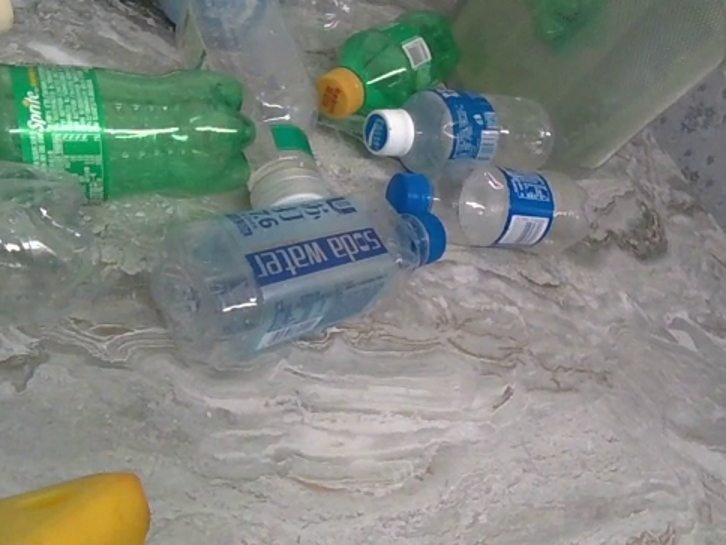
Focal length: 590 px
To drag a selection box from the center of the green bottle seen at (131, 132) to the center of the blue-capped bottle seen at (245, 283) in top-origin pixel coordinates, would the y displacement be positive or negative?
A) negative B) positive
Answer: B
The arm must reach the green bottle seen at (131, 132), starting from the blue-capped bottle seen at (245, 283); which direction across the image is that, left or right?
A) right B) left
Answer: B
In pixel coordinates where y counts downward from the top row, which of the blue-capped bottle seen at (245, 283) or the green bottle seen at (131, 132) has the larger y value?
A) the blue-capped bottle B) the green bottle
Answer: A
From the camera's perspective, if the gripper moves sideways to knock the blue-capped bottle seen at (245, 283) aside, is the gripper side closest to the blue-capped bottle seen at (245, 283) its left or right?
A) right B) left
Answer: B
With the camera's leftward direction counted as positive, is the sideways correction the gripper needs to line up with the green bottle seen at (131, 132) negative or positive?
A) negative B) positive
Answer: B
